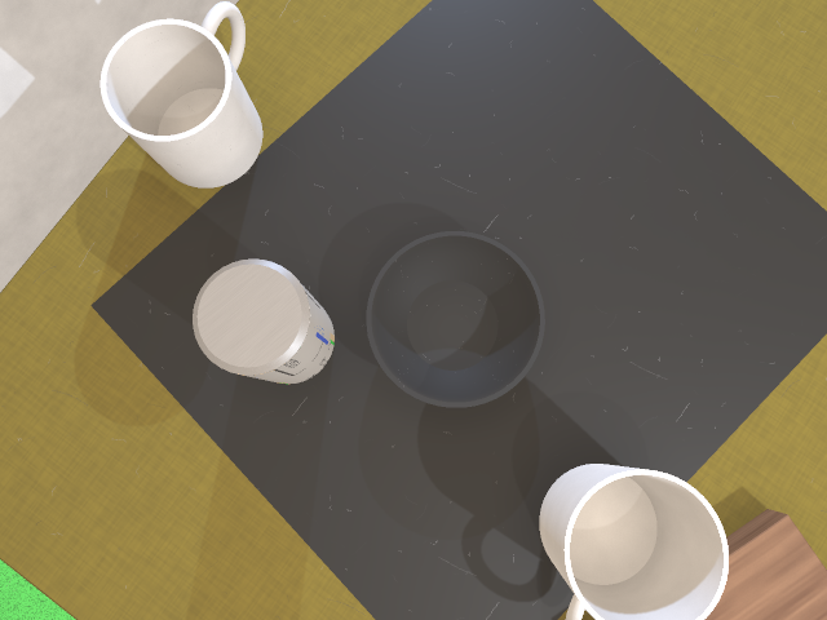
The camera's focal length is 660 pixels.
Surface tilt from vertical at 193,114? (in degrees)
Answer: About 90°
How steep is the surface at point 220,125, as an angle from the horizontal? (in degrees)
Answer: About 90°
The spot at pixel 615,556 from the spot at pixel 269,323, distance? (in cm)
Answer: About 29.0 cm
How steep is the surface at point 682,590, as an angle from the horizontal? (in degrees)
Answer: About 88°
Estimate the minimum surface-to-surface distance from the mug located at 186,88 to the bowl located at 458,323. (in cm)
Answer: About 13.6 cm
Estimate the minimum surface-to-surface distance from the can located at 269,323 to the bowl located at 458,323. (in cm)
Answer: About 2.6 cm
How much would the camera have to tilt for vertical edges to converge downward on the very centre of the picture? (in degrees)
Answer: About 9°
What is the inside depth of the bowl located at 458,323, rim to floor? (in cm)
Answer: About 3.8 cm
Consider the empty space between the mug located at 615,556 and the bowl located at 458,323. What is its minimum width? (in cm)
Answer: About 7.1 cm
